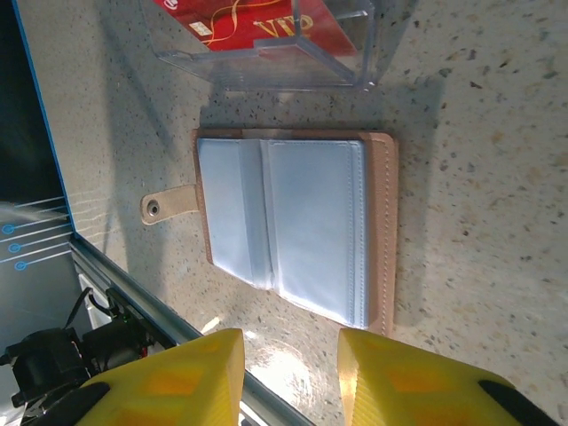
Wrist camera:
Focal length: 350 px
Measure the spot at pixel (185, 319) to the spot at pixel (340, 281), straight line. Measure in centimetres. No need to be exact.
24cm.
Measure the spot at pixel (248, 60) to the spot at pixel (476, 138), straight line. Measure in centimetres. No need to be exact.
9cm.
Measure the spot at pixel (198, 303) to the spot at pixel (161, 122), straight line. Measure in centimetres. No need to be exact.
17cm.
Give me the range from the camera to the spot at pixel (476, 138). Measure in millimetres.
124mm.
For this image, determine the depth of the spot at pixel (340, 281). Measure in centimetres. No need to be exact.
18cm.
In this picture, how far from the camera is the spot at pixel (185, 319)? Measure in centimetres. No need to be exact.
36cm.
